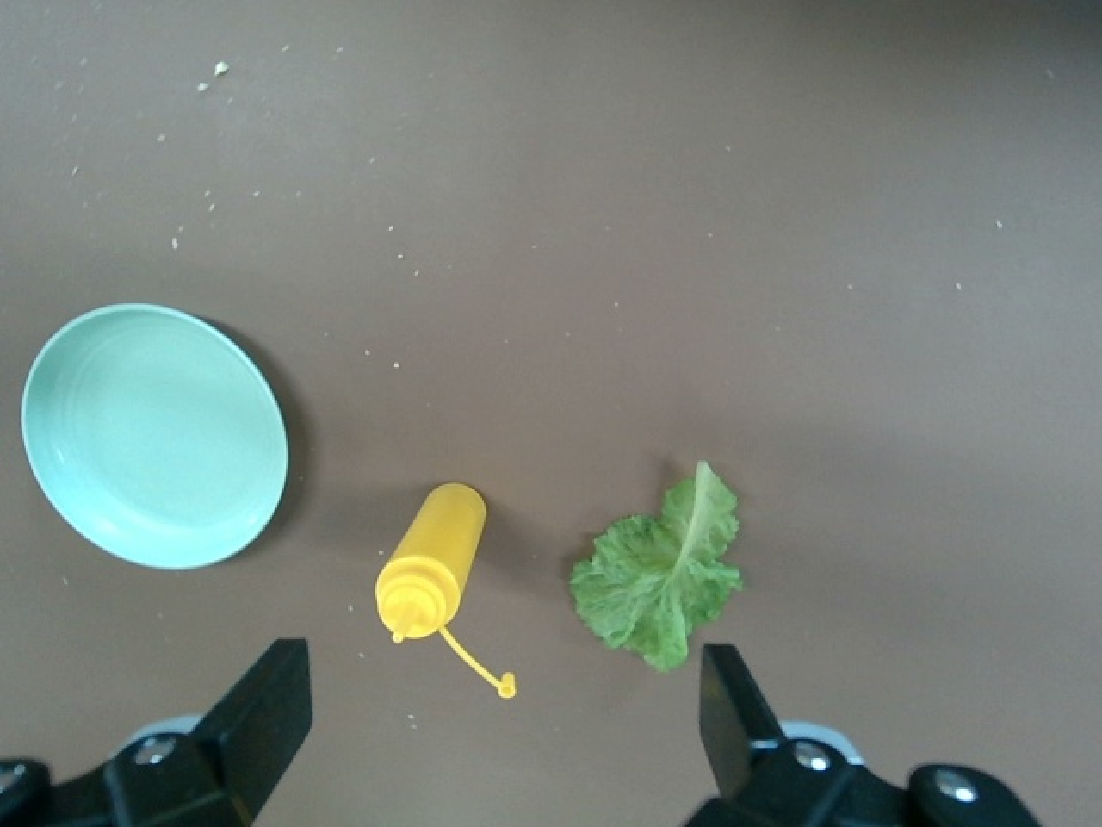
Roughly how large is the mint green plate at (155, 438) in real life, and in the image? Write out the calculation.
True span ≈ 19.7 cm
Opposite edges: (53, 335), (254, 536)
Span in pixels = √((254 - 53)² + (536 - 335)²) = 284 px
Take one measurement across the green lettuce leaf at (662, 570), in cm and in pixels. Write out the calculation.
True span ≈ 15.2 cm
Opposite edges: (606, 644), (726, 488)
Span in pixels = √((726 - 606)² + (644 - 488)²) = 197 px
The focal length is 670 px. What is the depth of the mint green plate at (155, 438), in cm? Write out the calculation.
Depth = focal length × true span / span in pixels = 670 × 19.7 / 284 = 46.5 cm
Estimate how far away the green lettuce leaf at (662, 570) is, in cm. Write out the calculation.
Depth = focal length × true span / span in pixels = 670 × 15.2 / 197 = 51.7 cm
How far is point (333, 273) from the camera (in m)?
0.467
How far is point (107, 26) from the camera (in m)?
0.439
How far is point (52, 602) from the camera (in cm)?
54.4
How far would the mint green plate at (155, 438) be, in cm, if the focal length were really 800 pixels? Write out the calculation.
Depth = focal length × true span / span in pixels = 800 × 19.7 / 284 = 55.5 cm
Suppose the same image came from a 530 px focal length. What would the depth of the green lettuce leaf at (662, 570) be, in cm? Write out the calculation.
Depth = focal length × true span / span in pixels = 530 × 15.2 / 197 = 40.9 cm
